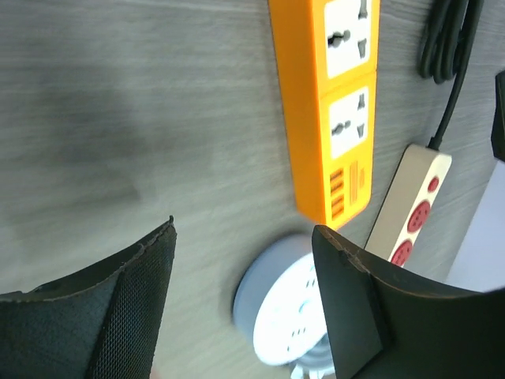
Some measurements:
| sideways offset of the cream power strip at (423,167) from fingertips | Right: 16.3cm. |
| the cream power strip at (423,167) approach-axis distance ahead of gripper | 11.7cm. |
